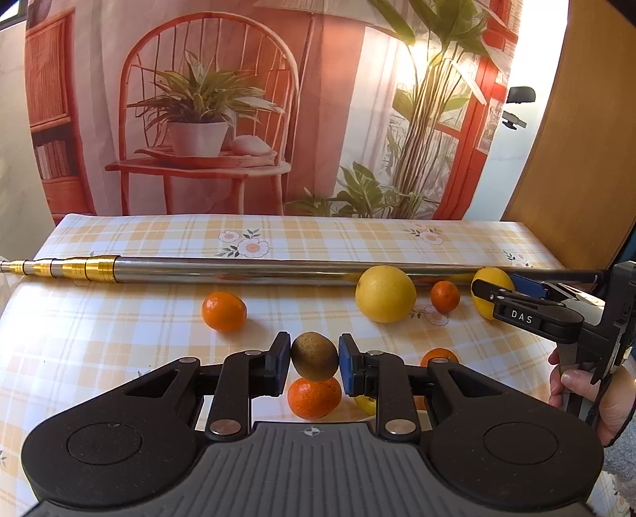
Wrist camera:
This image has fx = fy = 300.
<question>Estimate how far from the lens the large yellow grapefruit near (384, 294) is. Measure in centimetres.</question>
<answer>26.3 cm</answer>
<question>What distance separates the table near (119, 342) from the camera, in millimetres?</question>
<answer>226 mm</answer>
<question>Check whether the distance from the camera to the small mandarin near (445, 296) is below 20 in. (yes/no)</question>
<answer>yes</answer>
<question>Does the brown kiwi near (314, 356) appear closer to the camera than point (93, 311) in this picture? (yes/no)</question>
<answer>yes</answer>
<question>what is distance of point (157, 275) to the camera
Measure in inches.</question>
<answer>10.8 in</answer>
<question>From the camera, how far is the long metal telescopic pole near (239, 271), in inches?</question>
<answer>11.4 in</answer>
